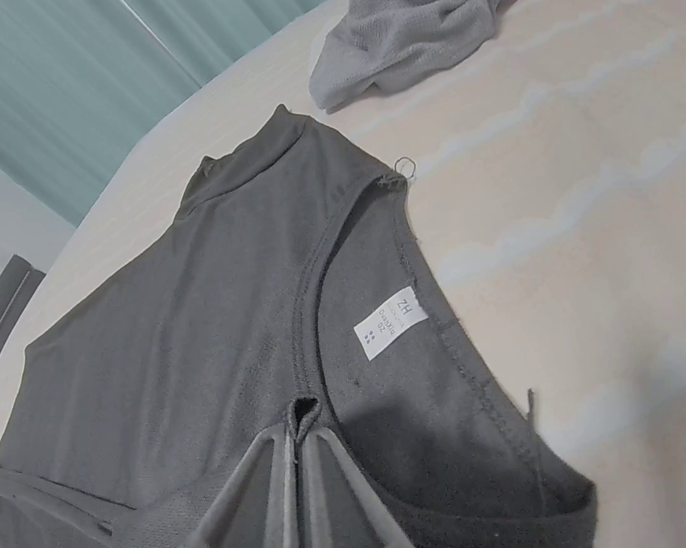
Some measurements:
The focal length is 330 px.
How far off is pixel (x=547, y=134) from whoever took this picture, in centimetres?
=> 15.8 cm
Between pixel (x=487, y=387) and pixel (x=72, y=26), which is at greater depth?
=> pixel (x=72, y=26)
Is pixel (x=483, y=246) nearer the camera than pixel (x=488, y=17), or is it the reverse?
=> pixel (x=483, y=246)
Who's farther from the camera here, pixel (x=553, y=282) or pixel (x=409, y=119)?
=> pixel (x=409, y=119)
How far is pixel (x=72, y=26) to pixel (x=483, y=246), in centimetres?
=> 198.8 cm
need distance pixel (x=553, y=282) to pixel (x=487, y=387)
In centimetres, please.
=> 4.9 cm
